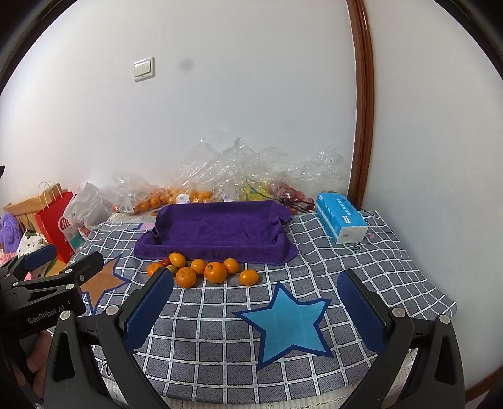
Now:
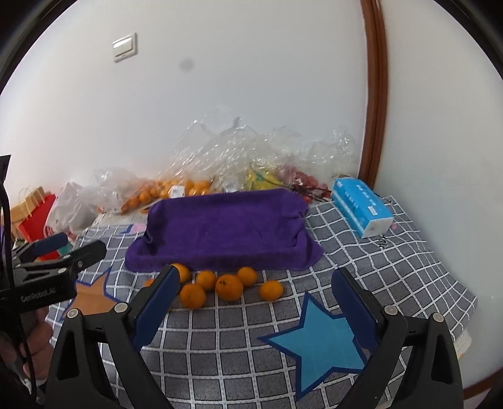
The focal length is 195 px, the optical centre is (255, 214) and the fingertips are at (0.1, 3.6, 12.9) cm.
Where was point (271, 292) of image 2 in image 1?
[248, 278]
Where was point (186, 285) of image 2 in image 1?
[181, 268]
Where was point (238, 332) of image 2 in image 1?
[218, 307]
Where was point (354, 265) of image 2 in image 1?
[324, 264]
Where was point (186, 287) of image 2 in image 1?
[181, 269]
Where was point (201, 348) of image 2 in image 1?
[186, 316]
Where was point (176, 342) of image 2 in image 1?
[167, 310]
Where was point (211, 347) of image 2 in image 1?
[194, 316]
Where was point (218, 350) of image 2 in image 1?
[198, 318]
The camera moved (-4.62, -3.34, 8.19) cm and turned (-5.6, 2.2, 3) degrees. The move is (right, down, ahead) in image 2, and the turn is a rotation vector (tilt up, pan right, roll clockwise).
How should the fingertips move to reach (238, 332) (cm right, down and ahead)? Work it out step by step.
Match in image 1: (218, 307)
Lens distortion: too large to triangulate
Estimated depth ≈ 24.5 cm
Right of the camera ≈ -2.4 cm
Down from the camera ≈ 17.1 cm
Offset = (right, down, depth) − fingertips = (-2.4, 17.1, 24.5) − (0.1, 3.6, 12.9) = (-2.5, 13.5, 11.6) cm
Between the fingers? no
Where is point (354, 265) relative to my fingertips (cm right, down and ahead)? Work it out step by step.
Match in image 1: (324, 264)
Lens distortion: too large to triangulate
Estimated depth ≈ 31.4 cm
Right of the camera ≈ 18.2 cm
Down from the camera ≈ 9.3 cm
Offset = (right, down, depth) − fingertips = (18.2, 9.3, 31.4) − (0.1, 3.6, 12.9) = (18.1, 5.7, 18.5) cm
Between the fingers? no
